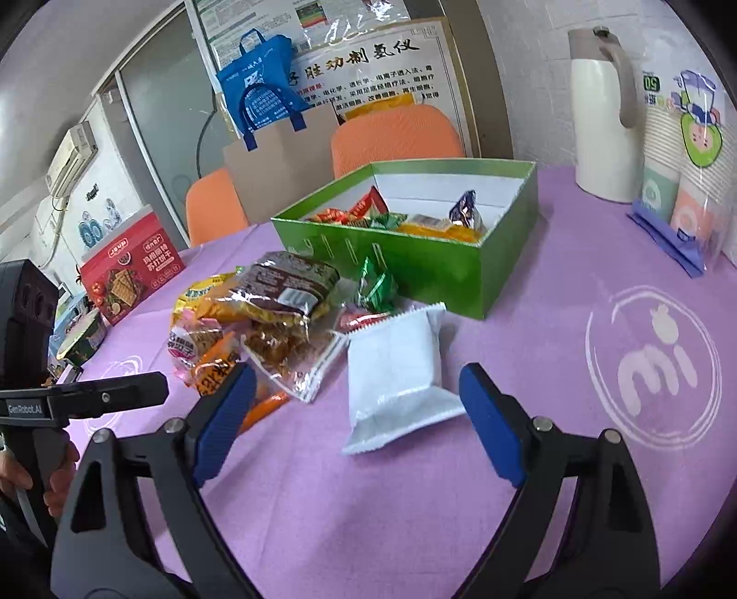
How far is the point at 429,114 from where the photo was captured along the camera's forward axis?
62.6 cm

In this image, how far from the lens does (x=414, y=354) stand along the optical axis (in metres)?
0.157

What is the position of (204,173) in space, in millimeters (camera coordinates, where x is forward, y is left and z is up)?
(1158, 743, 573)

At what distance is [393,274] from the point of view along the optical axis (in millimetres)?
245

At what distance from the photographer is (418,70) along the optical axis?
2.495 feet

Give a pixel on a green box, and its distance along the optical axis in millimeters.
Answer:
[429, 267], 208 millimeters

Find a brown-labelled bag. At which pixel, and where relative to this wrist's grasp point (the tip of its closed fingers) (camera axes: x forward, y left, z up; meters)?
[281,286], offset (0.103, 0.063, 0.040)

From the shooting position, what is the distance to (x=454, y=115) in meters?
0.856

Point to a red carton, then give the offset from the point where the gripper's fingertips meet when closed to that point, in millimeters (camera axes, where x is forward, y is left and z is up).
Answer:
[129, 267], offset (317, 469, 82)

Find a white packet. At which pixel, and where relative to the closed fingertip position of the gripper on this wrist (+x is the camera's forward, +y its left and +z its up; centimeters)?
[396, 369], offset (2.6, -2.2, -0.8)

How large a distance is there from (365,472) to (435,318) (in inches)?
4.33

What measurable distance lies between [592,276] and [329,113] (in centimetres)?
81.0

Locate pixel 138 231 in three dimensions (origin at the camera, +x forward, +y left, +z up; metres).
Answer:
(0.458, 0.457, 0.122)

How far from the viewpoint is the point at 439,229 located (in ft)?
0.784

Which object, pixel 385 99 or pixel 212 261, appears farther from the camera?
pixel 385 99

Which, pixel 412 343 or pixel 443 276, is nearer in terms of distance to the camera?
pixel 412 343

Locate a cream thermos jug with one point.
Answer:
[604,120]

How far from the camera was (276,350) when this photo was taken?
8.62 inches

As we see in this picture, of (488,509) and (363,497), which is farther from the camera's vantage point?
(363,497)

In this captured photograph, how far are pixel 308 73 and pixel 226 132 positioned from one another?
1.509 feet

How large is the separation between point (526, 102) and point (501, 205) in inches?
24.04

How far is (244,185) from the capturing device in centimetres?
86.9
